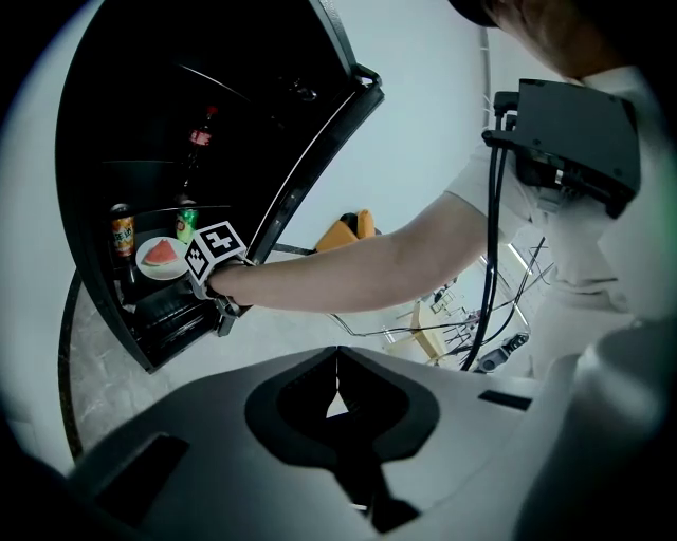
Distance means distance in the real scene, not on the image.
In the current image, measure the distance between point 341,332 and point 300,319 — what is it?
38.3 centimetres

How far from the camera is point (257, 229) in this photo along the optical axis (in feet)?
1.234

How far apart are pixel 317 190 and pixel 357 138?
450 millimetres

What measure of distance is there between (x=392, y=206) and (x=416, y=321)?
1.269 meters

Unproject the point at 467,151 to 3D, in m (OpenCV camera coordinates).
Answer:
(1.624, -1.516, 1.410)

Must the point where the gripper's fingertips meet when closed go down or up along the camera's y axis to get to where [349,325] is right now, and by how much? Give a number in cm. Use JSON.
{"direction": "down", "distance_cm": 44.4}

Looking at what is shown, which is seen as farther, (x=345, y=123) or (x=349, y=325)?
(x=349, y=325)

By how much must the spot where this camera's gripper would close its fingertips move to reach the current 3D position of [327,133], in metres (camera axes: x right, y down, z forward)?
(-0.031, -0.330, 0.152)

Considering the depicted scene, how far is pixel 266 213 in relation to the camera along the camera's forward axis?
0.354 meters

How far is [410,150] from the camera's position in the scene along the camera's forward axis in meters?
1.128

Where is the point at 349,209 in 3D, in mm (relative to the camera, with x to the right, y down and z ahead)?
(99, -565, 1415)

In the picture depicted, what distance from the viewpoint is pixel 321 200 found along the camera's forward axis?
1.173 m

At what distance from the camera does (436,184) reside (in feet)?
5.691

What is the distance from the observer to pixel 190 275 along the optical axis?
203 mm

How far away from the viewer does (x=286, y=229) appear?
48.58 inches

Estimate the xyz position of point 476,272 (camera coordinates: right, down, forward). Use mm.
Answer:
(4177, 40, 3968)

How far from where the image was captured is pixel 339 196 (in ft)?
4.016

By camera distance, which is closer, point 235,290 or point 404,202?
point 235,290

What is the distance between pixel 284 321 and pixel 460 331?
4.096 meters

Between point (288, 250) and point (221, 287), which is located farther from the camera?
point (288, 250)

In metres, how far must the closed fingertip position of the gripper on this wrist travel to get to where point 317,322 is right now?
1.122

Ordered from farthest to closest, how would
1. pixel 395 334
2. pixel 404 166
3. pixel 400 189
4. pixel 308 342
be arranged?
pixel 395 334 > pixel 400 189 > pixel 404 166 > pixel 308 342

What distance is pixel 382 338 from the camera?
1605 millimetres

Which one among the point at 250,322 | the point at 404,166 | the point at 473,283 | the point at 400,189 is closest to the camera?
the point at 250,322

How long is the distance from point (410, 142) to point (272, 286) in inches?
61.13

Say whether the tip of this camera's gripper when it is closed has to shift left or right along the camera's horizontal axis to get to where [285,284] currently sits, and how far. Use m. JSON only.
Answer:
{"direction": "left", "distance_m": 0.082}

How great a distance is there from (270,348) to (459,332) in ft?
13.683
